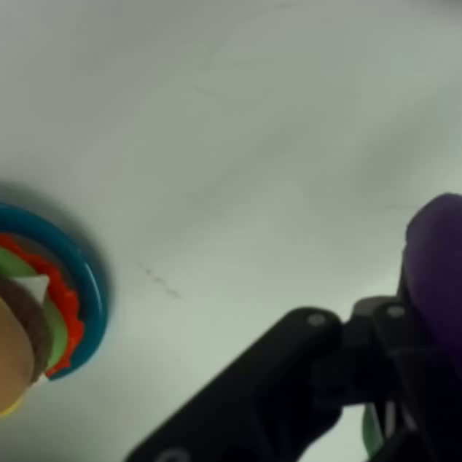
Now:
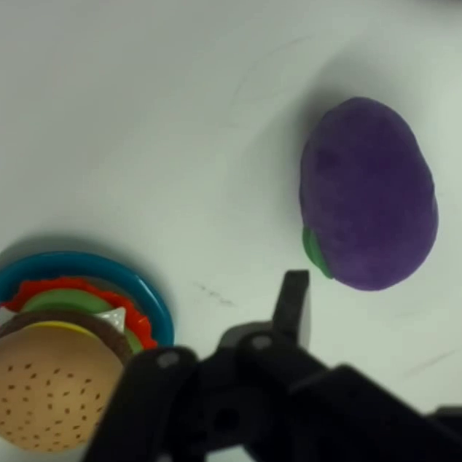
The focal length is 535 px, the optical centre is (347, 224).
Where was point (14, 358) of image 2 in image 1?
out of view
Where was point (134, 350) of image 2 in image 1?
[52, 325]
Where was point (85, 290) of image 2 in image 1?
[10, 249]
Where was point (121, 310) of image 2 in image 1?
[44, 279]
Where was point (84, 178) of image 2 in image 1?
[33, 127]
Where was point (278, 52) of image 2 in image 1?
[262, 17]
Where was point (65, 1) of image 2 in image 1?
out of view
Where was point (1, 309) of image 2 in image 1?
out of view
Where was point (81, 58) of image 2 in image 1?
out of view
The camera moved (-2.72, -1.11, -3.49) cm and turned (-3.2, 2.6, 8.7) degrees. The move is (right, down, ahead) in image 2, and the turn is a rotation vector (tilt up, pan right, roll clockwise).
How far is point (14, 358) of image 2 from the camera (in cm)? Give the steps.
Match in image 1: out of view, so can't triangulate
Depth: about 22.9 cm
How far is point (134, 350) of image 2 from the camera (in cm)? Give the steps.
Match in image 1: (52, 325)
Lens distortion: small
Without the rotation = (52, 325) rotated by (3.2, -2.6, -8.7) degrees = (40, 342)
Shift in x = 40 - 134 = -94 px
Pixels from centre = 40 - 347 = -307 px
Depth = (focal length * move right - pixels from centre * move ahead) / shift = (535 * (-2.72) - (-307) * (-3.49)) / (-94) = (-1455.2 - 1071.43) / (-94) = -2526.63 / (-94) = 26.9 cm
